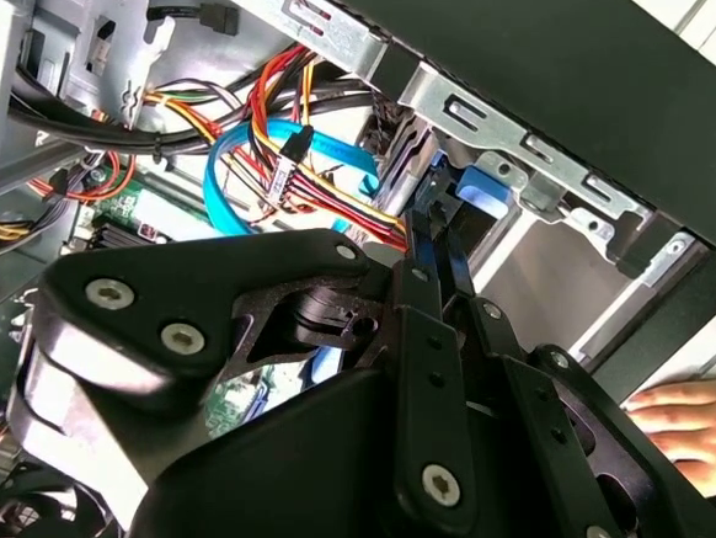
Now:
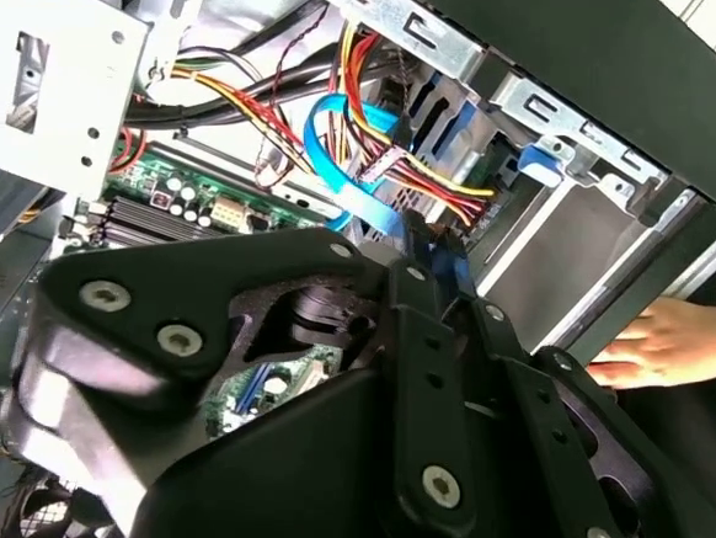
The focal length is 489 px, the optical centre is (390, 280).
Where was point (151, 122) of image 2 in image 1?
[121, 145]
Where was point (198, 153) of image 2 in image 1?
[187, 185]
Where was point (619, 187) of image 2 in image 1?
[593, 226]
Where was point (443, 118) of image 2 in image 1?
[407, 148]
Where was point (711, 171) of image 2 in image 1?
[708, 208]
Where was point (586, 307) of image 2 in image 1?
hidden
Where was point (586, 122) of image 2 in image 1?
[527, 134]
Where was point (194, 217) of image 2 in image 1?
hidden
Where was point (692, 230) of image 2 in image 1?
[691, 287]
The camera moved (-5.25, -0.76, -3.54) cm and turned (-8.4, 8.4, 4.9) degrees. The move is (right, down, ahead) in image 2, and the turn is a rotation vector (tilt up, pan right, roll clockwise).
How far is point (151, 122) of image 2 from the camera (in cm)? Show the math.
In image 1: (121, 145)
Lens distortion: small
Without the rotation = (121, 145) rotated by (8.4, -8.4, -4.9) degrees = (-16, 76)
Parallax in x = -16 − 151 = -167 px
Pixels from centre = -16 − 390 = -406 px
Depth = (focal length × move right − pixels from centre × move ahead) ÷ parallax = (489 × (-5.25) − (-406) × (-3.54)) ÷ (-167) = (-2567.25 − 1437.24) ÷ (-167) = -4004.49 ÷ (-167) = 24.0 cm
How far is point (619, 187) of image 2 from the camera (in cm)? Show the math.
In image 1: (593, 226)
Lens distortion: small
Without the rotation = (593, 226) rotated by (8.4, -8.4, -4.9) degrees = (510, 142)
Parallax in x = 510 − 619 = -109 px
Pixels from centre = 510 − 390 = 120 px
Depth = (focal length × move right − pixels from centre × move ahead) ÷ parallax = (489 × (-5.25) − 120 × (-3.54)) ÷ (-109) = (-2567.25 − (-424.8)) ÷ (-109) = -2142.45 ÷ (-109) = 19.7 cm
